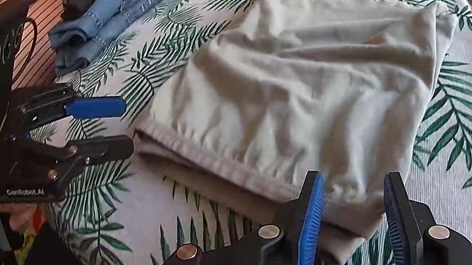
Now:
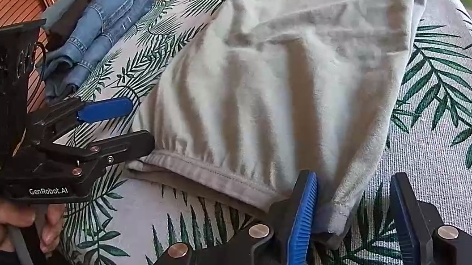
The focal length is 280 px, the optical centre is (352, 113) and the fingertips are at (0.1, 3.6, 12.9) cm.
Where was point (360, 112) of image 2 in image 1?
[380, 141]
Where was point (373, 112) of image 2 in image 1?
[393, 146]
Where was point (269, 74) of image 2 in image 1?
[292, 83]
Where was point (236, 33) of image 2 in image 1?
[260, 36]
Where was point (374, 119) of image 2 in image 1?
[393, 153]
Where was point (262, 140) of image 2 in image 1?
[281, 146]
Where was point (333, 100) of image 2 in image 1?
[355, 122]
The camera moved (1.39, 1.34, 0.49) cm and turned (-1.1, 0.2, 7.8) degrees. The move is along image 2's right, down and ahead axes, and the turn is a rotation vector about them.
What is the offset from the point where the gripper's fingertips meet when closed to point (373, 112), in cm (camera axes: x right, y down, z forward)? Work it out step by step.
Same point in image 1: (393, 146)
Lens distortion: small
With the camera's turn undone = (393, 146) rotated by (1.1, -0.2, -7.8) degrees = (396, 135)
Shift in x = 396 − 373 = 23 px
Pixels from centre = 396 − 352 = 44 px
Depth = (focal length × move right − pixels from centre × move ahead) / shift = (280 × 1.39 − 44 × 0.49) / 23 = (389.2 − 21.56) / 23 = 367.64 / 23 = 16.0 cm
Right of the camera = (x − centre x) × depth / focal length = (373 − 352) × 16.0 / 280 = 1.2 cm
Down from the camera = (y − centre y) × depth / focal length = (112 − 113) × 16.0 / 280 = -0.1 cm
Offset = (right, down, depth) − fingertips = (1.2, -0.1, 16.0) − (0.1, 3.6, 12.9) = (1.1, -3.7, 3.1) cm
If I closed now, would that point be between the fingertips? no
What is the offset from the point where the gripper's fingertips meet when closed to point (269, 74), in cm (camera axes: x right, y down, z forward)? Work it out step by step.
Same point in image 1: (292, 83)
Lens distortion: too large to triangulate
Depth by eye ≈ 18.4 cm
Right of the camera ≈ -5.7 cm
Down from the camera ≈ -2.7 cm
Offset = (right, down, depth) − fingertips = (-5.7, -2.7, 18.4) − (0.1, 3.6, 12.9) = (-5.8, -6.3, 5.5) cm
If I closed now, would that point be between the fingertips? no
